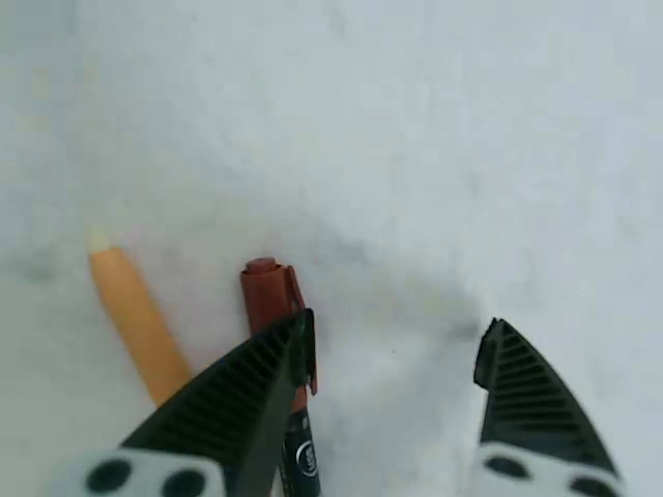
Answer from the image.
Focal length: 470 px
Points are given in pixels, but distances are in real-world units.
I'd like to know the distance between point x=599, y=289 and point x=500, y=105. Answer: 6.2 centimetres
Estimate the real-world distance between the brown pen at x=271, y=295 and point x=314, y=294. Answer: 1.5 centimetres
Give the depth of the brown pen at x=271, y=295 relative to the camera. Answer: 13.0 centimetres
